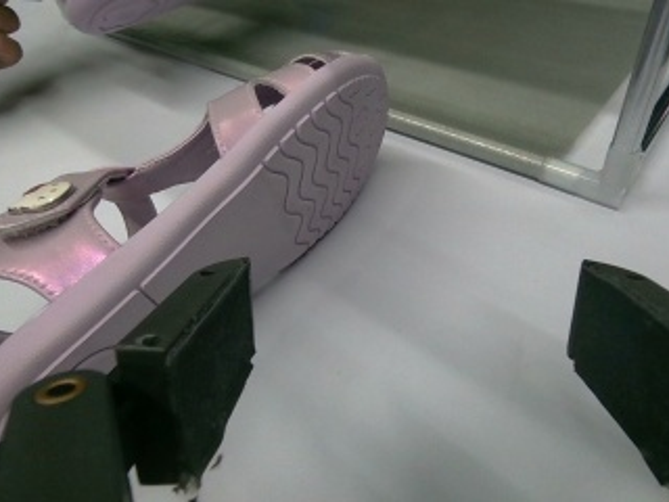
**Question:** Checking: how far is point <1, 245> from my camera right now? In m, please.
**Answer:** 0.129 m.

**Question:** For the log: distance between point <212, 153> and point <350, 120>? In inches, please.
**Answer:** 2.2 in.

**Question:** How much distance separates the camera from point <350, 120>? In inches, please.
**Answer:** 6.4 in.

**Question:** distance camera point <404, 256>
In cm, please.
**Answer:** 18.2 cm.

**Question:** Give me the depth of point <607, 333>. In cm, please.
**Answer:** 8.3 cm.

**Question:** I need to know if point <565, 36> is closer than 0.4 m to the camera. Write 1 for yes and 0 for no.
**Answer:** 1

